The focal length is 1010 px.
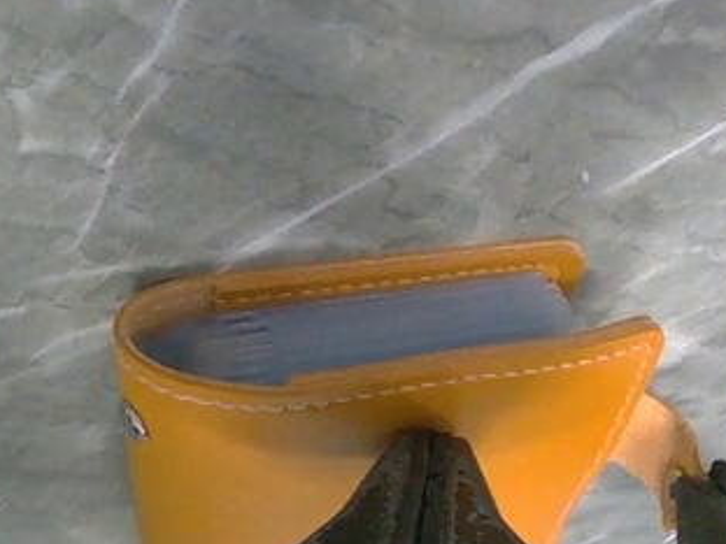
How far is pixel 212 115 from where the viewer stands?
0.401 ft

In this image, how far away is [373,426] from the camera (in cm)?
13.7

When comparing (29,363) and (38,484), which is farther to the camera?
(38,484)

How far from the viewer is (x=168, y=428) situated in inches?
5.44

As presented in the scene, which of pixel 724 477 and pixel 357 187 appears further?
pixel 724 477

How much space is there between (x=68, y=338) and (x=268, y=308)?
28mm

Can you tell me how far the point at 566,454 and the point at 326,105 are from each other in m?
0.071

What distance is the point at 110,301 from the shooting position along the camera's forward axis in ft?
0.466

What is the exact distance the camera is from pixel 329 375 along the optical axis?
13.3cm

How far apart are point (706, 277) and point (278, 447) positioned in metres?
0.088

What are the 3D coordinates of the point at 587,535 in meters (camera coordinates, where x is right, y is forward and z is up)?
(0.060, 0.259, -0.070)

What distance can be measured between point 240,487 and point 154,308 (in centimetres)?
2.8

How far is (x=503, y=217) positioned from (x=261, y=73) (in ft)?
0.155

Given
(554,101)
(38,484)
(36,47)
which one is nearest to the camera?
(36,47)

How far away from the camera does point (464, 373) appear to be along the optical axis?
0.447 ft

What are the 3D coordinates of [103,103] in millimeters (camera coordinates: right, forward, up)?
(-28, 117, 19)

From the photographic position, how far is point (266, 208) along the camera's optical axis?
136 millimetres

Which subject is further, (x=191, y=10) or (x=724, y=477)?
(x=724, y=477)

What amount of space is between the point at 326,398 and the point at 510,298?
37 millimetres

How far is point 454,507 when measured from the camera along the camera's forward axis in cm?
10.7

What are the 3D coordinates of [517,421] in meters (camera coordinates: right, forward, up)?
(0.023, 0.148, -0.023)

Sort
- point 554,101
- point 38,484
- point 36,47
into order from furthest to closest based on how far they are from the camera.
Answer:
point 38,484, point 554,101, point 36,47

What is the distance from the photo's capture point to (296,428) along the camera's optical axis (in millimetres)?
134
